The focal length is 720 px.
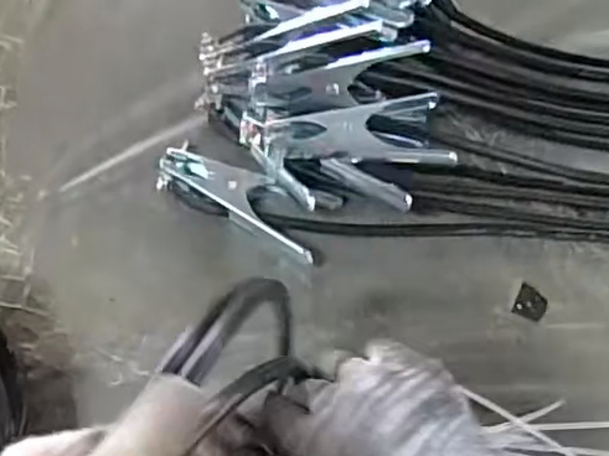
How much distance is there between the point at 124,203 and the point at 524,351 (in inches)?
12.43

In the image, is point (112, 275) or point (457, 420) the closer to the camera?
point (457, 420)

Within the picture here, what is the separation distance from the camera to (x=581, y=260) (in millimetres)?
537

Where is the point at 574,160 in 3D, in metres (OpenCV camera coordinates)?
(0.216, -0.054, 0.566)

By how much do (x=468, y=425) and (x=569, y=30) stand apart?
423 millimetres

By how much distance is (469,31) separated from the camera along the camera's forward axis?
23.31 inches

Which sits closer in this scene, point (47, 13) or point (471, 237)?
point (471, 237)

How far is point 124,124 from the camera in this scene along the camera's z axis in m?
0.566

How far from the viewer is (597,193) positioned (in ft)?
1.832

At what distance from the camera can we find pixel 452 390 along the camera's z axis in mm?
315

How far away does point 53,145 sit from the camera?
55.6cm

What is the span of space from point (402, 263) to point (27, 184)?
28.8 cm

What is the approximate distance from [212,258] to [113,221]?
0.080 m

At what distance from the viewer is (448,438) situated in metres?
0.298

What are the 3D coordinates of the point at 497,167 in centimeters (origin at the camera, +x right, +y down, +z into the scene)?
(15.3, -4.8, 56.4)

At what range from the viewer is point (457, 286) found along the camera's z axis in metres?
0.526

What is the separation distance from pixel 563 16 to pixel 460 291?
270 millimetres

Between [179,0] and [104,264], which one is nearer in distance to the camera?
[104,264]

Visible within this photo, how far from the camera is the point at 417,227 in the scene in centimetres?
53.7

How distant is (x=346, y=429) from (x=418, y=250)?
258mm

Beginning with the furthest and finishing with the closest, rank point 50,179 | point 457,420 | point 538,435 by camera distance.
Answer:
point 50,179 > point 538,435 > point 457,420

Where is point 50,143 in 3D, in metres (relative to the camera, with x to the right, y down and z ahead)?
(-0.195, -0.065, 0.556)

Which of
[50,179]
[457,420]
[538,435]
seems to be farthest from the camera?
[50,179]
